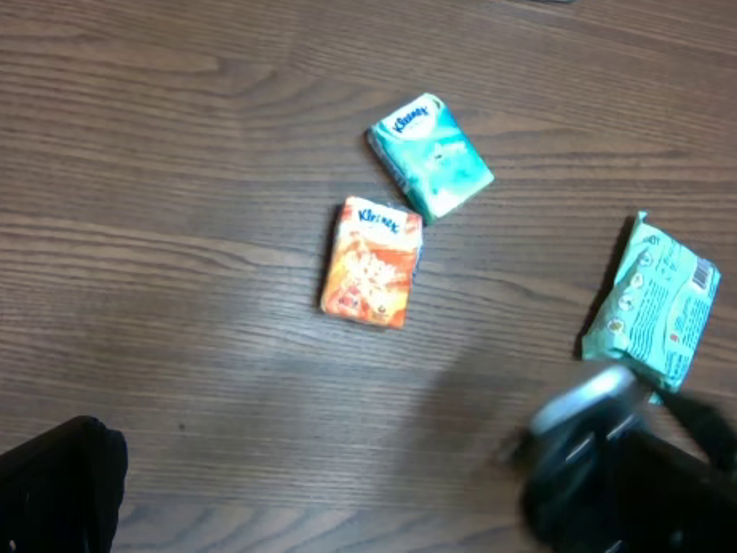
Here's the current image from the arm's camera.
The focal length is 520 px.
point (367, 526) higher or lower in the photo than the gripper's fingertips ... Lower.
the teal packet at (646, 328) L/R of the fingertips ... Right.
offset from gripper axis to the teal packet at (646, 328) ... It's 19 centimeters right and 12 centimeters down in the gripper's frame.
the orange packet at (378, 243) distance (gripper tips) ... 23 centimeters.
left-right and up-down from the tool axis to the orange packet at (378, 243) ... 1 centimeter to the right, 6 centimeters down.
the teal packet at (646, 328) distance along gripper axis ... 23 centimeters.
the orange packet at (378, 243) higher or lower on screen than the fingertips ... Higher.
